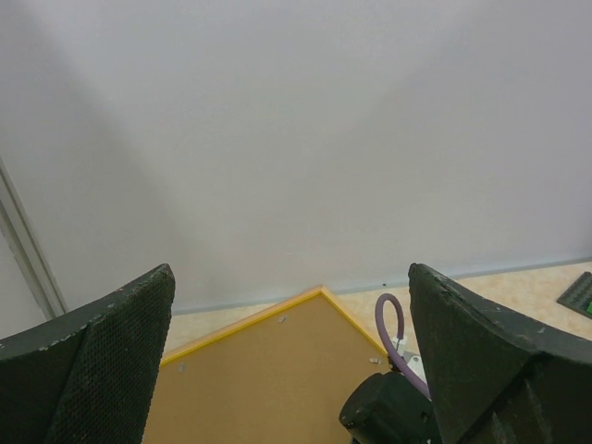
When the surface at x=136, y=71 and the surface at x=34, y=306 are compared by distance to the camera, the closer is the surface at x=136, y=71.
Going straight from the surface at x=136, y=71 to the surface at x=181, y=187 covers 192 millimeters.
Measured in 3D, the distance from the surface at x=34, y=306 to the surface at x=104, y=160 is 299 millimeters.
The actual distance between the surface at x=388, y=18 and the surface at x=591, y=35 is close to 347 millimeters.
